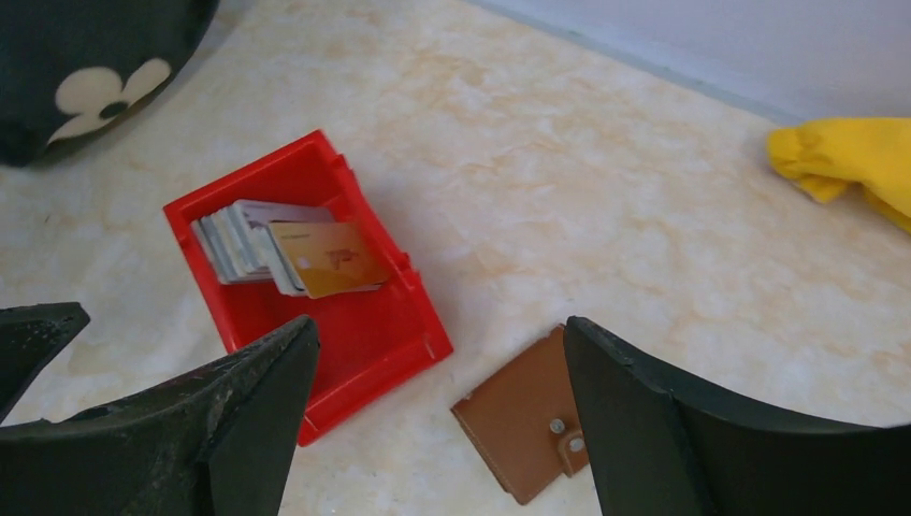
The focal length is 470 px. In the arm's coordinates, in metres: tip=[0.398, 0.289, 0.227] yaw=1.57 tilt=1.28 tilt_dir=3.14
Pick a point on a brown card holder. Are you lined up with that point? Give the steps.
Brown card holder: at (517, 416)
Spot straight below the gripper: (448, 403)
Error right in the image ≈ 0.047 m
Error up in the image ≈ -0.010 m
Image right, in the arm's axes = (cos(yaw), sin(yaw)) = (cos(1.57), sin(1.57)) = (0.001, 1.000)
Image up, in the arm's axes = (-sin(yaw), cos(yaw)) = (-1.000, 0.001)
Move = error right × image right + error up × image up = 0.047 × (0.001, 1.000) + (-0.010) × (-1.000, 0.001) = (0.010, 0.047) m
Goal = tip + move = (0.398, 0.289) + (0.010, 0.047) = (0.408, 0.336) m
Length of the move = √(0.010² + 0.047²) = 0.048 m
Lined up (within 0.02 m)? 0.048 ≥ 0.02, so no
